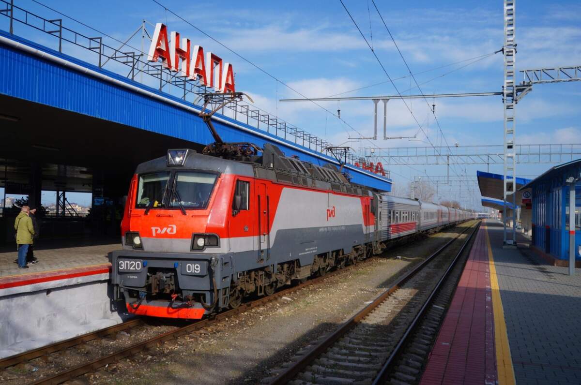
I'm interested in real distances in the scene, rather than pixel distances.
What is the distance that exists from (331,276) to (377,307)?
15.3 feet

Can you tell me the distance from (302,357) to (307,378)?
459 mm

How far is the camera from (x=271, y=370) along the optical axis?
6801 millimetres

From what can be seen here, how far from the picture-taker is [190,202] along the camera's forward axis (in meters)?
8.97

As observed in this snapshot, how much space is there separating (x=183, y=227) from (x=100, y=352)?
8.12 feet

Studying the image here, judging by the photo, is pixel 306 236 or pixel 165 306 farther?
pixel 306 236

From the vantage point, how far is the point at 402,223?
2692 centimetres

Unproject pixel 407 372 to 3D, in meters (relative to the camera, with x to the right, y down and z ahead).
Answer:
(1.70, 2.62, 6.90)

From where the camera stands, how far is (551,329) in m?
8.62

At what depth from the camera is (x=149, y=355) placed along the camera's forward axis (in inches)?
295

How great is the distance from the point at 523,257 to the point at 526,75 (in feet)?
34.5

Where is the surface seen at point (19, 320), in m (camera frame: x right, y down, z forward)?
(-4.70, 2.23, 8.23)

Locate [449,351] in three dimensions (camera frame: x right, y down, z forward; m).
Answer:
(2.37, 2.38, 7.10)

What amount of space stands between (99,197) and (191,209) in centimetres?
2760

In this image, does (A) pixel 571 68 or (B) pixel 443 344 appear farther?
(A) pixel 571 68

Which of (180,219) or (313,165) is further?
(313,165)

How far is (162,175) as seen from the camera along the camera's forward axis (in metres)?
9.38

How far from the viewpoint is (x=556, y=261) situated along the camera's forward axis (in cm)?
1792

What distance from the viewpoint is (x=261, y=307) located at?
10.8m

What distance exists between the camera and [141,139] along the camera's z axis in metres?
15.9

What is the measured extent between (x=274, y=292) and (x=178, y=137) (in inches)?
240

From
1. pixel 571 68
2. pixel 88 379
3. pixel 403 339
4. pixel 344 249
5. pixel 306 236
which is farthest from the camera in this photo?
pixel 571 68

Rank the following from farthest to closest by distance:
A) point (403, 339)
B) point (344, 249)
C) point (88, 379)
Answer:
point (344, 249), point (403, 339), point (88, 379)
